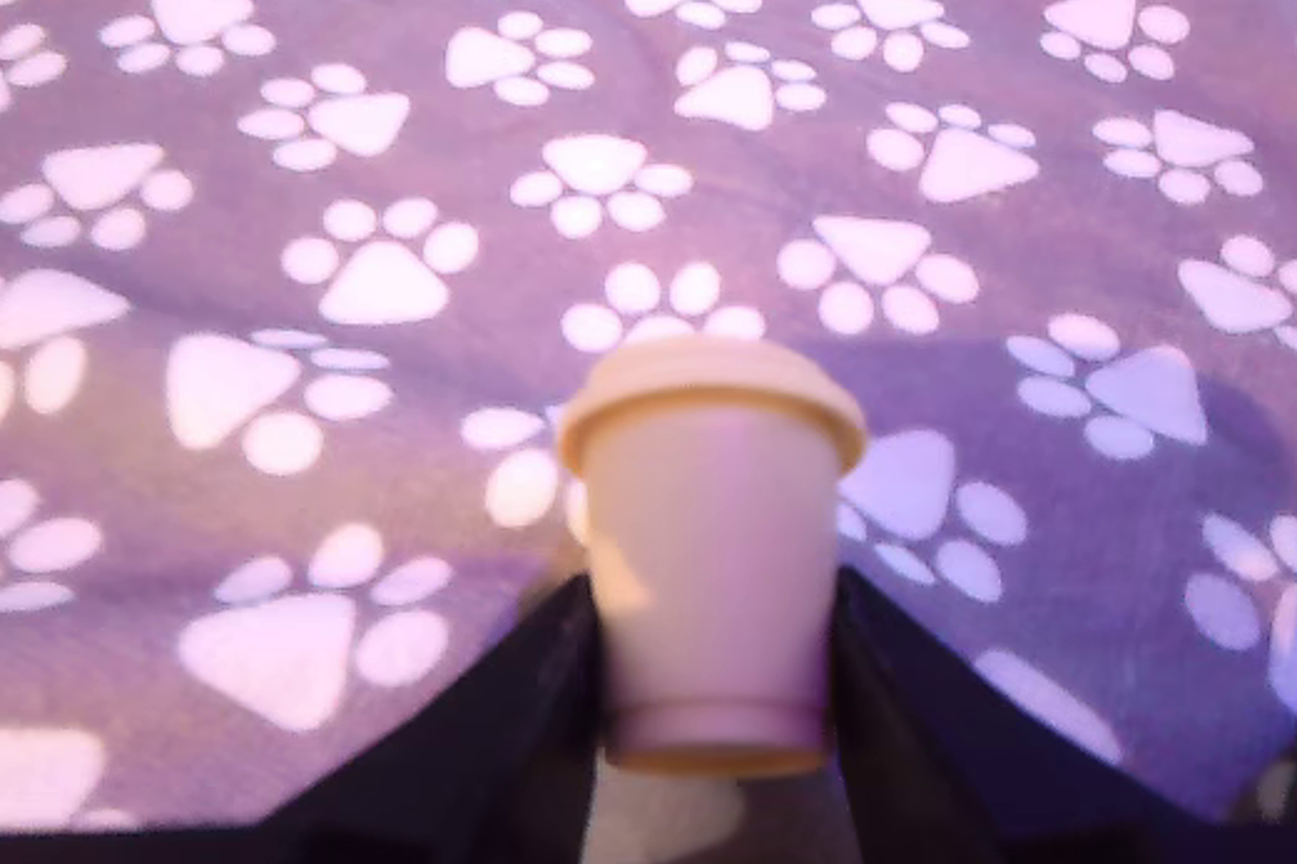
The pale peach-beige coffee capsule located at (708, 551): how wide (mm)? ~26 mm
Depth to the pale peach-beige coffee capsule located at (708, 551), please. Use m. ~0.113 m
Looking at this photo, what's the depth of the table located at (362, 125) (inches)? ~8.8 in
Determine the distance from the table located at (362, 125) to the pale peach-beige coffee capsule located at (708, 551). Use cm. ~14.3 cm
